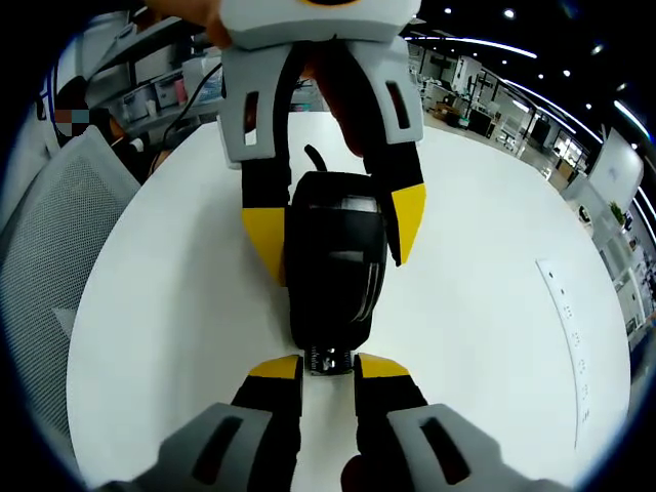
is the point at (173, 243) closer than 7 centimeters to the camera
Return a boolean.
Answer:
False
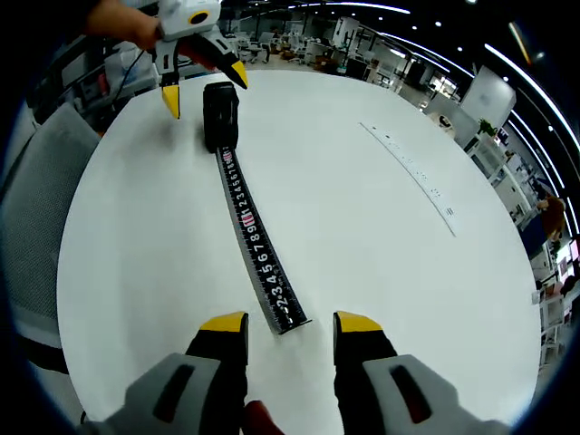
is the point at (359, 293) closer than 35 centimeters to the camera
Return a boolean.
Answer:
True
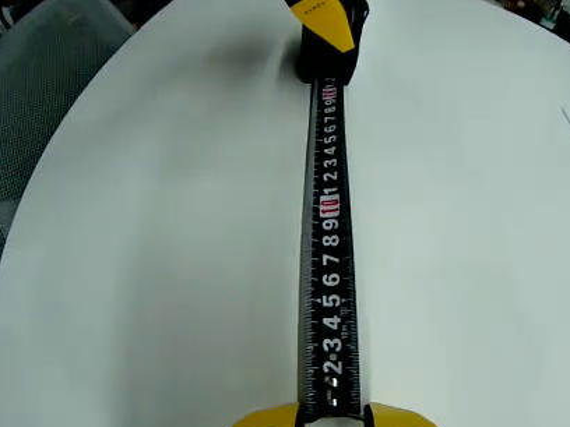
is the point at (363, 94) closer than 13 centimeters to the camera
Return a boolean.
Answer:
False
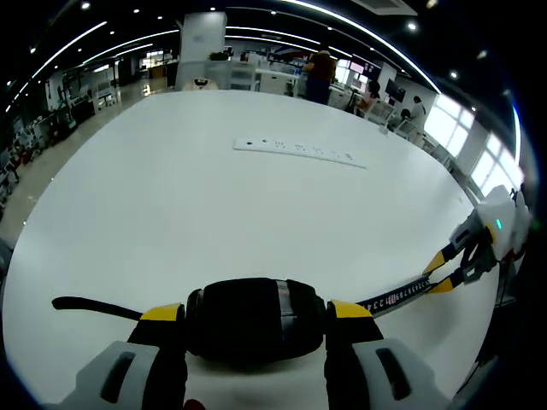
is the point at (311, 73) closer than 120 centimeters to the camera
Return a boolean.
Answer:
False
